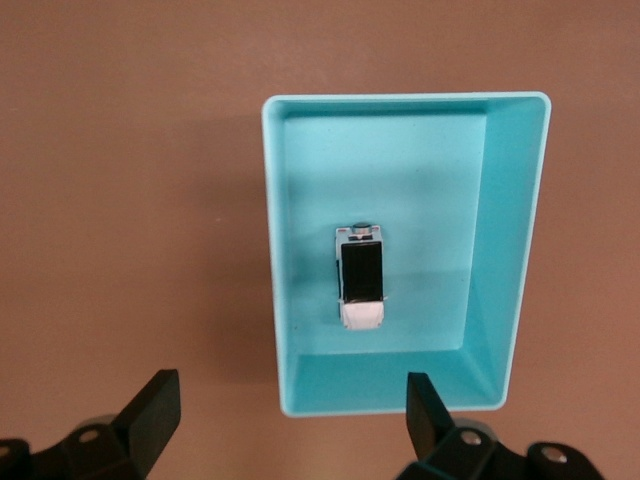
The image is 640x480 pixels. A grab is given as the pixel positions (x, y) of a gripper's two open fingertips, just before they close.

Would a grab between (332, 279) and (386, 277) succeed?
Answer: Yes

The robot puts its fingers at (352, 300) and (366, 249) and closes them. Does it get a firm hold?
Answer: No

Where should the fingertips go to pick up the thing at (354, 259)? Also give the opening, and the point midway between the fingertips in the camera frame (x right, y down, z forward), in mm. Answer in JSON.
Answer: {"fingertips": [[331, 276], [387, 274]], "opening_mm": 65, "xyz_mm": [42, 39, 448]}

